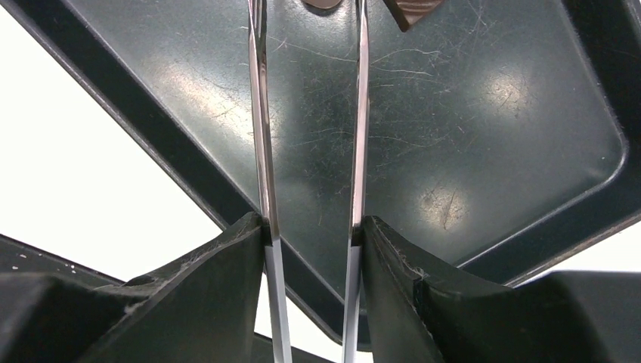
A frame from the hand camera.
Q: Calculate the distance from the spot at pixel 160,244 to the spot at pixel 414,26. Give it in millimetres.
A: 220 mm.
Q: Compute the depth of the spot at pixel 198,153 in camera coordinates. Give it in millimetres.
A: 205 mm.
Q: More than 100 mm between the camera and the spot at pixel 285,269? True or false?
A: True.
Q: farther from camera: the spot at pixel 164,131 or the spot at pixel 160,244?
A: The spot at pixel 160,244.
Q: What is the Euclidean distance between the spot at pixel 602,41 and the spot at pixel 404,35? Give it in millimetres.
A: 103 mm.
